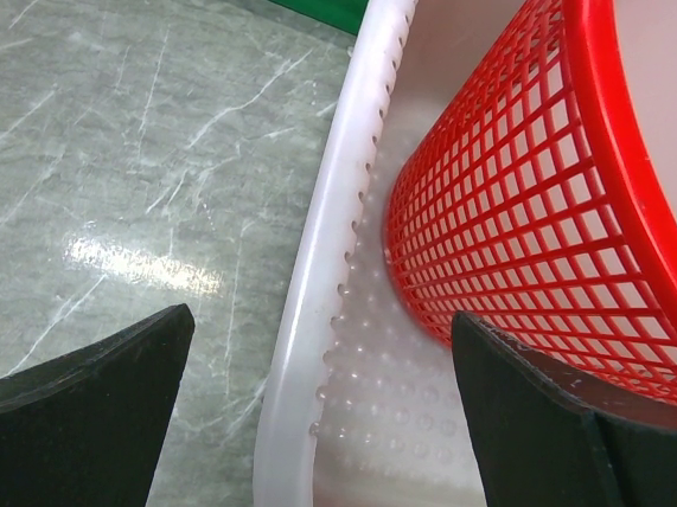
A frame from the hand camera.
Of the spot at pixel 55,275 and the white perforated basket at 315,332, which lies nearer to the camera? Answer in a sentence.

From the camera's viewpoint, the closer of the spot at pixel 55,275 and the white perforated basket at 315,332 is the white perforated basket at 315,332.

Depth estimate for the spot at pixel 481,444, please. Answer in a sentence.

Looking through the camera, the spot at pixel 481,444 is about 116 millimeters away.

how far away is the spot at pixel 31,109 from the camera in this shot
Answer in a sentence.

The image puts the spot at pixel 31,109 at a depth of 307 millimeters.

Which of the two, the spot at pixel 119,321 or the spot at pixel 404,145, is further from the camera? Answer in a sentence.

In terms of distance to the camera, between the spot at pixel 119,321 and the spot at pixel 404,145 the larger belongs to the spot at pixel 404,145.

